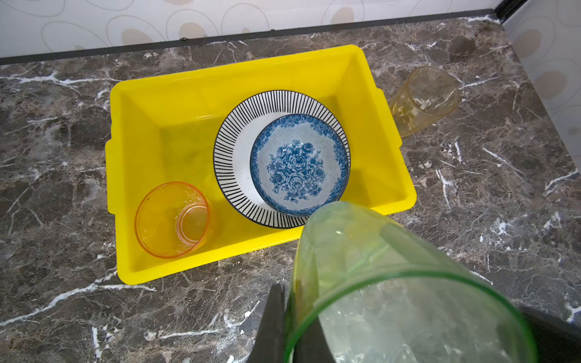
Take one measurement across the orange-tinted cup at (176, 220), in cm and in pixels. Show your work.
True span ≈ 10.1 cm
Edges: (135, 220), (208, 220)
Apparent span = 208 − 135 = 73 px
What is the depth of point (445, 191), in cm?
37.3
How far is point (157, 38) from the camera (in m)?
0.43
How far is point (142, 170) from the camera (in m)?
0.28
